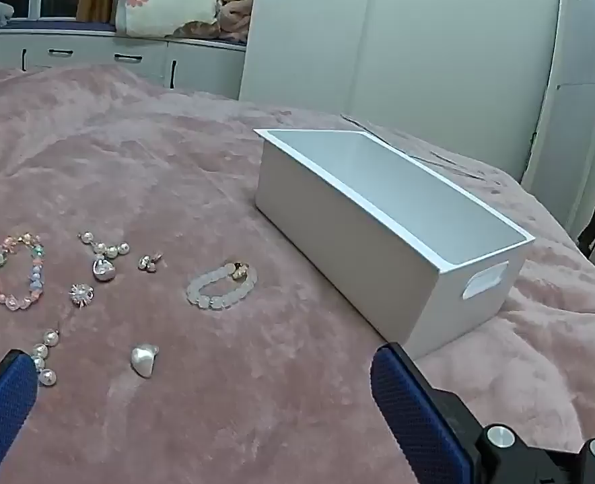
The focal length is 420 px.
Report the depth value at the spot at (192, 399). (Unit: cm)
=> 26 cm
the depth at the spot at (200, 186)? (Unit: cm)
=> 50 cm
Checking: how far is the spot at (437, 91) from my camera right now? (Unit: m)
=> 1.42 m
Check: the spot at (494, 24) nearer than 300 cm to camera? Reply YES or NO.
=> YES
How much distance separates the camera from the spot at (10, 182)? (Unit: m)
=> 0.37 m
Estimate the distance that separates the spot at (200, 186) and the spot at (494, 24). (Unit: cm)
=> 140 cm
